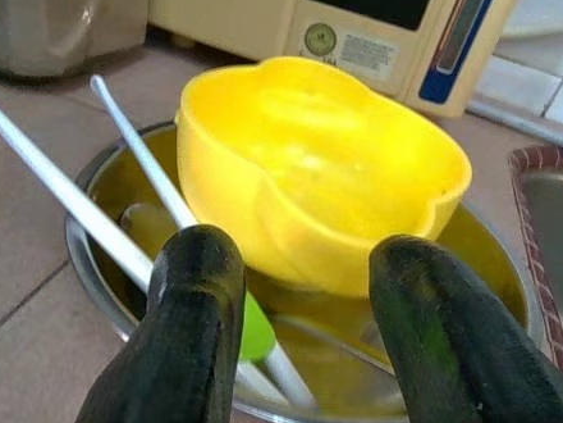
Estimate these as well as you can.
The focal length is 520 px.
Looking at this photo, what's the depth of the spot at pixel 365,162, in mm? 235 millimetres
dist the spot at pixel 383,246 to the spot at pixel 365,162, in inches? 5.4 inches
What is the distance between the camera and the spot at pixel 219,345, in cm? 6.9 centimetres
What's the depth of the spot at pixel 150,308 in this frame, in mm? 77 millimetres
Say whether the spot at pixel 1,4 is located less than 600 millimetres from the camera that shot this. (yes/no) yes
